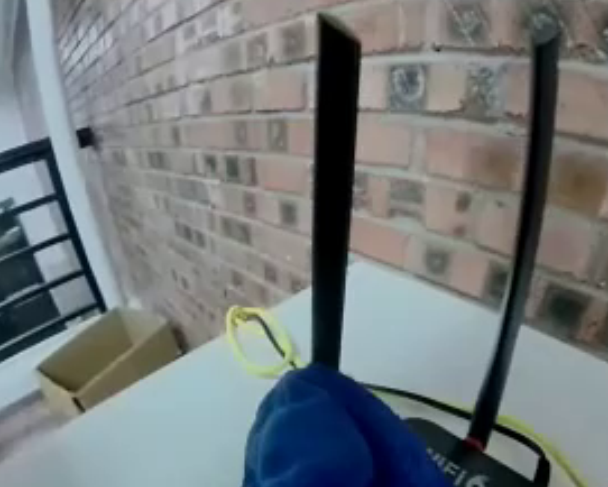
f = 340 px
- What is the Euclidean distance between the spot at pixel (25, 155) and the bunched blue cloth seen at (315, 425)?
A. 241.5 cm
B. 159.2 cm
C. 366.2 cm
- B.
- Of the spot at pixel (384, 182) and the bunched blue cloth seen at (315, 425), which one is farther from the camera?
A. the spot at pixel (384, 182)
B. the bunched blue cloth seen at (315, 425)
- A.
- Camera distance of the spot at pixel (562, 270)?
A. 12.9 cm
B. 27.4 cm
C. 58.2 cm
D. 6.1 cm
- B.
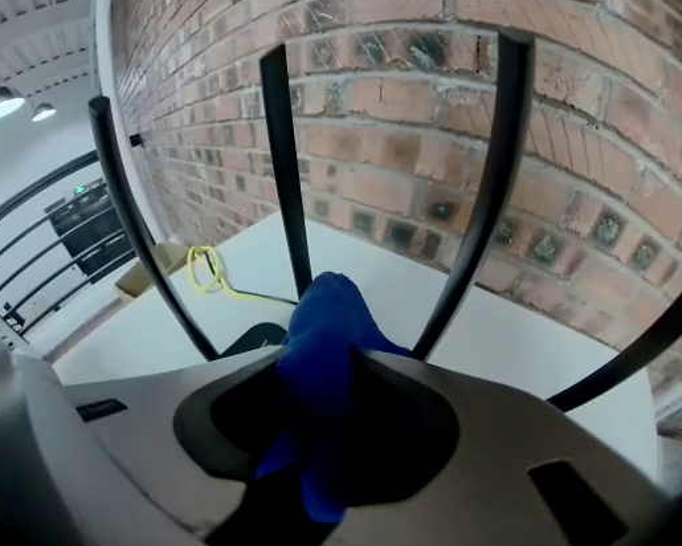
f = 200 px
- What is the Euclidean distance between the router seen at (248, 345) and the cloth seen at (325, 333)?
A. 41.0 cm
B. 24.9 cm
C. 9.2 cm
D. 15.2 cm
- C.
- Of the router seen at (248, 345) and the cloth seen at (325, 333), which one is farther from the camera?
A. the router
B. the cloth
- A.
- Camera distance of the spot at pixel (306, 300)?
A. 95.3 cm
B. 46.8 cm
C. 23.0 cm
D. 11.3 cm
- D.
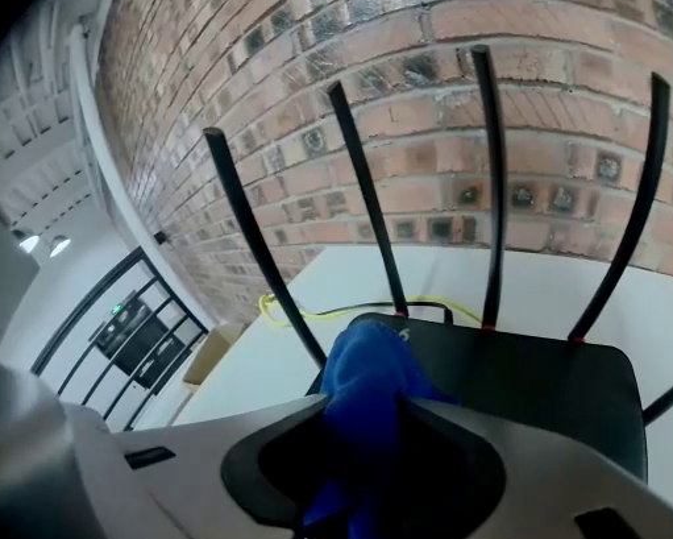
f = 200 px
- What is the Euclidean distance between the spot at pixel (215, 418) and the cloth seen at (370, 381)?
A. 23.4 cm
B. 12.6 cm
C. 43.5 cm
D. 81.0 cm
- A.
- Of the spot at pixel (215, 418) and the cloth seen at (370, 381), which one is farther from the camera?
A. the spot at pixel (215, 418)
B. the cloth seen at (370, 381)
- A.
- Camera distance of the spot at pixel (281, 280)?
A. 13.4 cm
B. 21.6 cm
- A.
